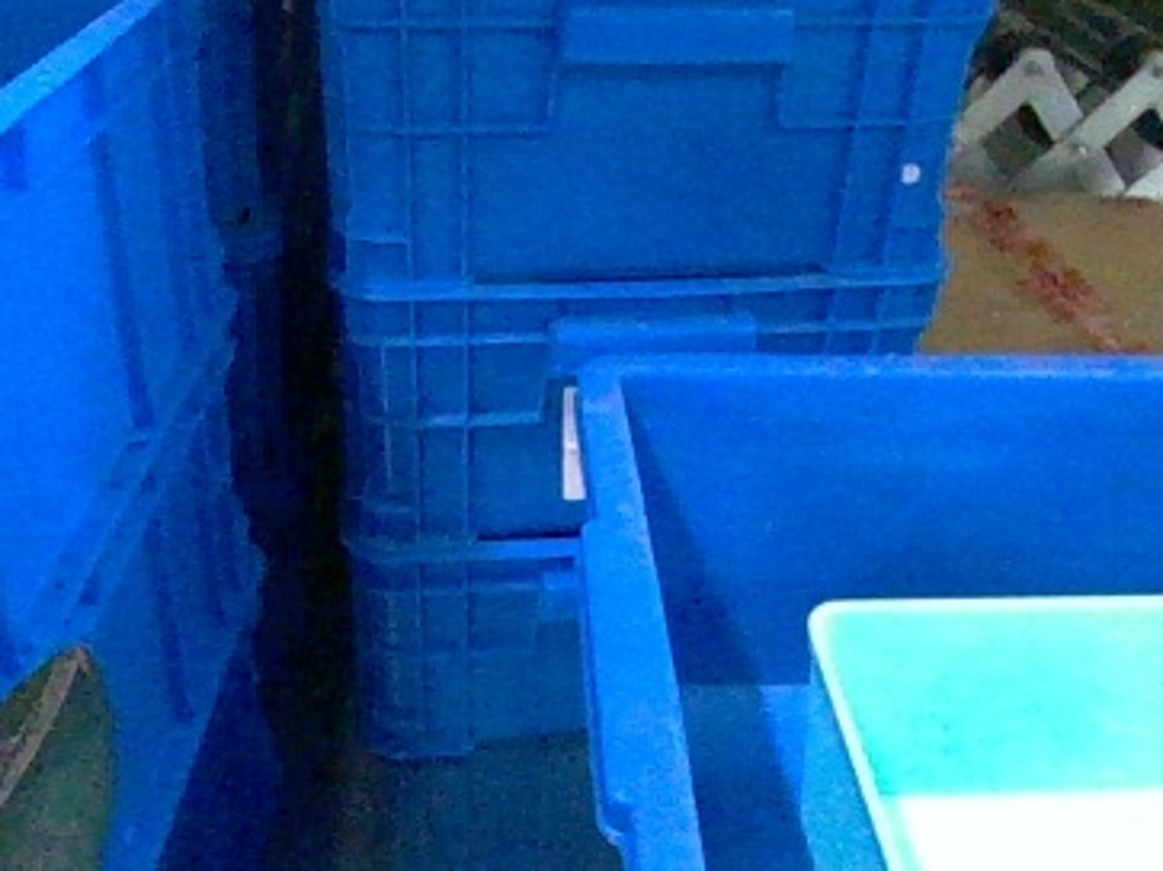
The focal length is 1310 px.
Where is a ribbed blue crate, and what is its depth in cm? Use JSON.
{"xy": [546, 116], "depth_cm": 59.1}
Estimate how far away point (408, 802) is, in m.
0.76
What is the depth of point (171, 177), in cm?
51.0
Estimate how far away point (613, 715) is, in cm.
35.2
